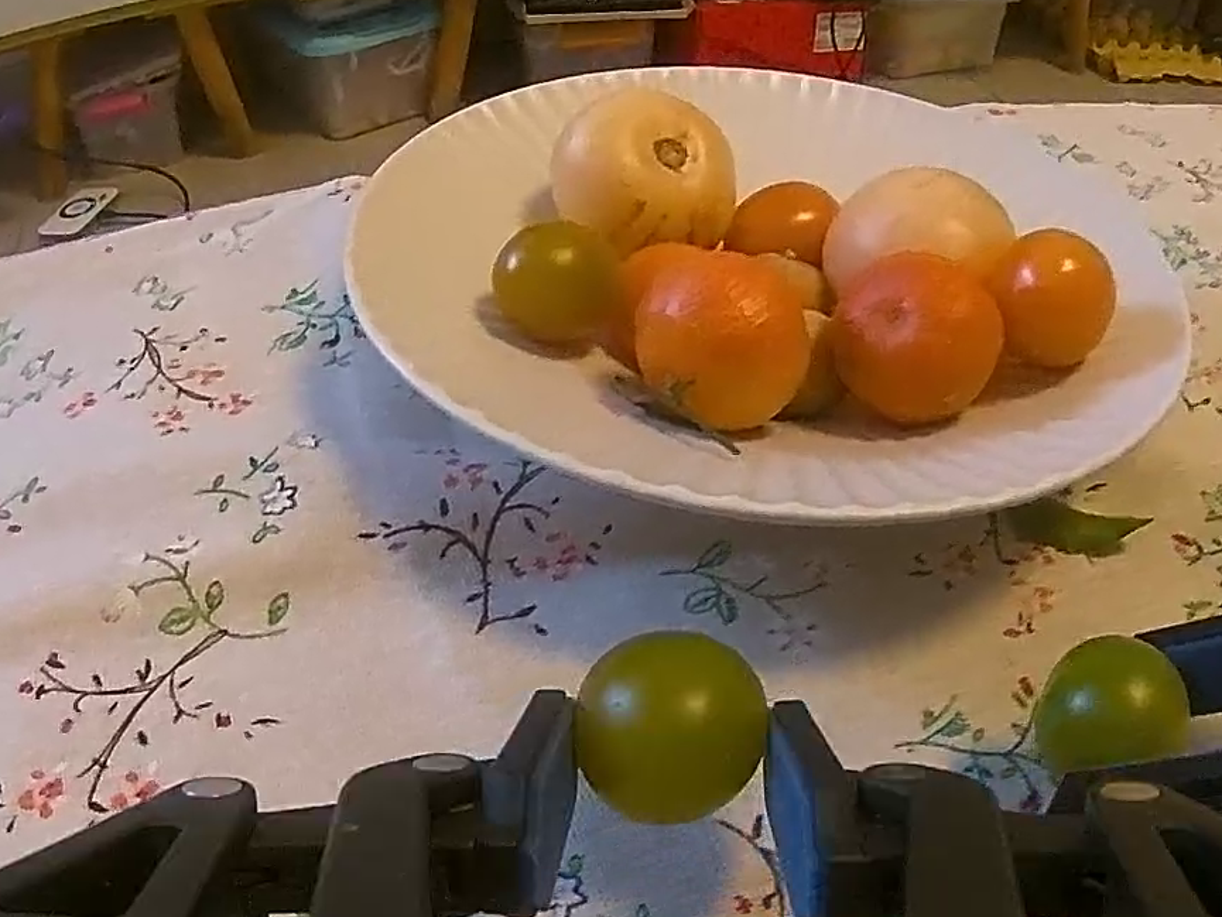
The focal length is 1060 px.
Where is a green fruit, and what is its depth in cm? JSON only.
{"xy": [671, 721], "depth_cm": 14.6}
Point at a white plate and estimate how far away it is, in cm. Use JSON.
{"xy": [444, 204], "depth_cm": 26.6}
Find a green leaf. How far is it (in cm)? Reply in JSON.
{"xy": [1056, 529], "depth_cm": 23.9}
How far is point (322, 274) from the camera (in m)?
0.295
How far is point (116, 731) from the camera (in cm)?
18.0
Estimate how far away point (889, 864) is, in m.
0.103
